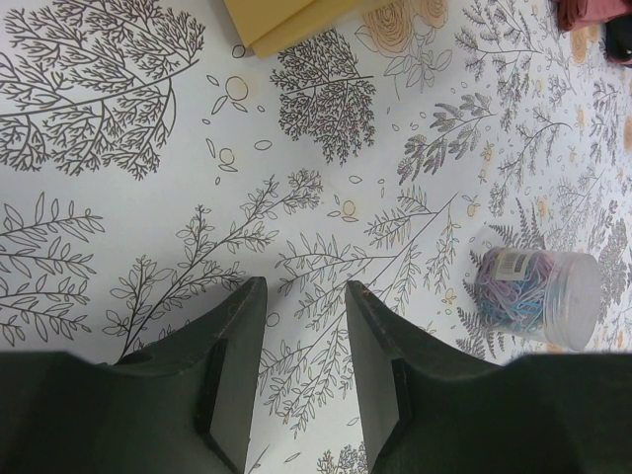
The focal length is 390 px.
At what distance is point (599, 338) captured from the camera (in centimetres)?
42.8

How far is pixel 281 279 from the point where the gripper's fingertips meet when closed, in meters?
0.015

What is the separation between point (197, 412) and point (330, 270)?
11.8 centimetres

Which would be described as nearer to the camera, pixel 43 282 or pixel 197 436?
pixel 197 436

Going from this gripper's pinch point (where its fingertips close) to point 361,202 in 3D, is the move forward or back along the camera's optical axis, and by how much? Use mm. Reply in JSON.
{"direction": "forward", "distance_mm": 37}

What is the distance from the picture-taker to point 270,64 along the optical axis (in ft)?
0.497

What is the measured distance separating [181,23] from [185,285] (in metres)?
0.090

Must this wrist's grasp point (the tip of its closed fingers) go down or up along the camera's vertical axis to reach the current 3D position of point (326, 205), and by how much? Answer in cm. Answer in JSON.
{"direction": "up", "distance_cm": 3.3}

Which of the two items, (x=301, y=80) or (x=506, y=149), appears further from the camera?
(x=506, y=149)

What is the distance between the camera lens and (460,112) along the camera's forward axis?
0.769 feet

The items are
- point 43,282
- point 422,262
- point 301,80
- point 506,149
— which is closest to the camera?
point 43,282

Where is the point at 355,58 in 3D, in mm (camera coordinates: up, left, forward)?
(84, -22, 179)

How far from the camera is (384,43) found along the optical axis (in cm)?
19.0

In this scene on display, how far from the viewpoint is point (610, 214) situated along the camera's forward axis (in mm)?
426

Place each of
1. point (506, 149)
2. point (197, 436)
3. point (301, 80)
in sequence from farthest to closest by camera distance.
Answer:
point (506, 149) → point (301, 80) → point (197, 436)

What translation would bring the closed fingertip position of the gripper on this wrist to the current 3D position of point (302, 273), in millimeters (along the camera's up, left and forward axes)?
(4, 1, 18)

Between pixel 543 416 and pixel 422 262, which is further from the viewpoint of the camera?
pixel 422 262

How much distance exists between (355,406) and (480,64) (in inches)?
8.64

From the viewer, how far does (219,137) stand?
14.1 cm

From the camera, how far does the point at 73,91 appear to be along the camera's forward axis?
4.40 inches

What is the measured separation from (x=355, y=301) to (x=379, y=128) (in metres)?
0.105

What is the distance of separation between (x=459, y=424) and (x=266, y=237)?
0.116 metres

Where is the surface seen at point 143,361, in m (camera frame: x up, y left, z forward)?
(-0.022, 0.030, 0.070)

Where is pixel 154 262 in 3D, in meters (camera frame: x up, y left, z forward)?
(-0.007, 0.051, 0.129)

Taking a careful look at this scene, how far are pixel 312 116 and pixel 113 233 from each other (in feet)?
0.304

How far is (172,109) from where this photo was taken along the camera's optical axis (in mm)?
130

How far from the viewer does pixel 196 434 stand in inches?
2.49
